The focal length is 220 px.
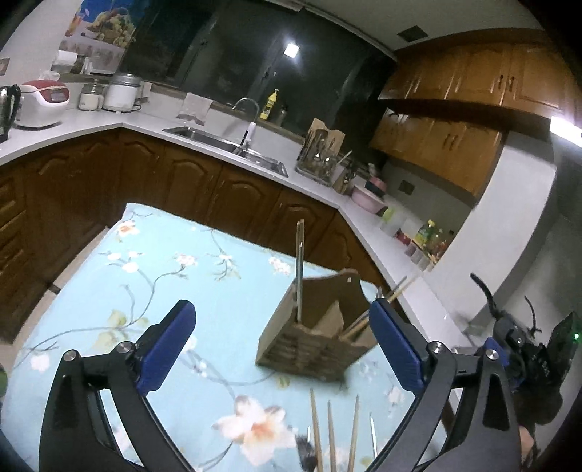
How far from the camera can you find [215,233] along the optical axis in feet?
1.842

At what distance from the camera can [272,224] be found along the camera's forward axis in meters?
1.354

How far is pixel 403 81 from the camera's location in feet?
3.914

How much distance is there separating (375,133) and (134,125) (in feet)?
5.881

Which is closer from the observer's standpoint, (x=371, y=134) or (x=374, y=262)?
(x=374, y=262)

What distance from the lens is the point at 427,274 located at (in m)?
0.889

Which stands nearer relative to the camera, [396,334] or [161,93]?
[396,334]

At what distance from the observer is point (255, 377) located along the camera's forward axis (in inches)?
11.38

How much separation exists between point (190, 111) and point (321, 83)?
108.5cm

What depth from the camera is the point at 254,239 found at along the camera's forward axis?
1.402m

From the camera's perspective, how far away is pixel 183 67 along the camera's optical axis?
53.40 inches

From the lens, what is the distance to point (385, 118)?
1.552m

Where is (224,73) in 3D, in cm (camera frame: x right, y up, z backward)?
(-45.1, 135.7, -143.3)

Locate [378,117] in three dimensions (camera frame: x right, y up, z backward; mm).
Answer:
(887, 1095, -1677)

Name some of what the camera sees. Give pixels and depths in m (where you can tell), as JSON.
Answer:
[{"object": "floral blue tablecloth", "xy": [152, 276], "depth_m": 0.355}, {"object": "brown wooden utensil holder", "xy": [316, 336], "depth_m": 0.269}, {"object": "L-shaped white counter", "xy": [109, 119], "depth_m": 0.899}, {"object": "rice cooker", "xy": [44, 101]}, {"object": "sink", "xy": [225, 145]}]

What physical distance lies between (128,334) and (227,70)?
76.13 inches

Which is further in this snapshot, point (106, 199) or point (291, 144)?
point (291, 144)

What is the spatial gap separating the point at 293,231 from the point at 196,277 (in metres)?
1.015
